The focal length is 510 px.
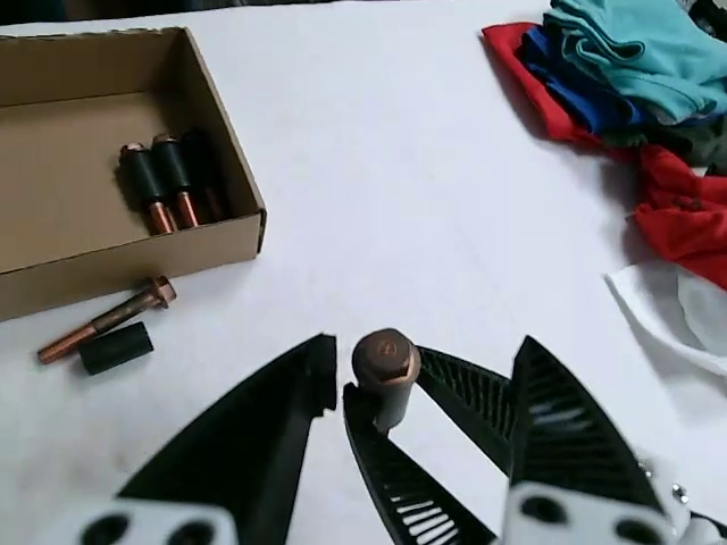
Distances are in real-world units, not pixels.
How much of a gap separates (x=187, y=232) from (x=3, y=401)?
12.6 centimetres

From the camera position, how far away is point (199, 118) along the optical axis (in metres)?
0.380

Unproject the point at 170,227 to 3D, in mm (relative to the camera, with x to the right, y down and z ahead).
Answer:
(-125, -29, 333)

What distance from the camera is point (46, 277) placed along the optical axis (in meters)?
0.273

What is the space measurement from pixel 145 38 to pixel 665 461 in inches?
17.95

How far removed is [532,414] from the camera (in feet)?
0.318

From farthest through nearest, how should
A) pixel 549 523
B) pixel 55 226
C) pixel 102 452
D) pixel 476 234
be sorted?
pixel 476 234, pixel 55 226, pixel 102 452, pixel 549 523

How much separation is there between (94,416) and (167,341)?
2.11 inches

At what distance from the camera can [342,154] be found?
1.340 ft

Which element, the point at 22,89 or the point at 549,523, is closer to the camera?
the point at 549,523

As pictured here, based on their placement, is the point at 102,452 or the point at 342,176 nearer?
the point at 102,452

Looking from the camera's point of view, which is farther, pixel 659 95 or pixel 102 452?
pixel 659 95

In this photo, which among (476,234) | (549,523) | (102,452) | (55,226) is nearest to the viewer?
(549,523)

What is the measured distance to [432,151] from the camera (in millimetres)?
435

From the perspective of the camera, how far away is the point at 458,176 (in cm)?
42.7

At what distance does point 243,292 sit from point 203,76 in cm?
14.7

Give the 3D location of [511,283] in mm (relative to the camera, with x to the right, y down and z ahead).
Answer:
(111, 8, 385)

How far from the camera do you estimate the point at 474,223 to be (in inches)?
15.97

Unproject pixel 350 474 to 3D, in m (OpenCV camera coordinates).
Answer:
(-0.007, 0.113, 0.288)

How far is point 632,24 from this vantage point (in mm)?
477

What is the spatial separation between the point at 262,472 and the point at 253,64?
0.417 m

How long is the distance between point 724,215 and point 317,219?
0.291 m

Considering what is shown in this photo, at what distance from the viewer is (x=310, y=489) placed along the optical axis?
0.917 ft
